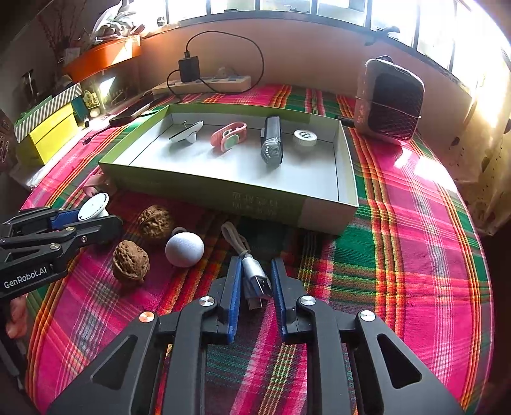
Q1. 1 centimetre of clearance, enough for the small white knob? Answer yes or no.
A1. no

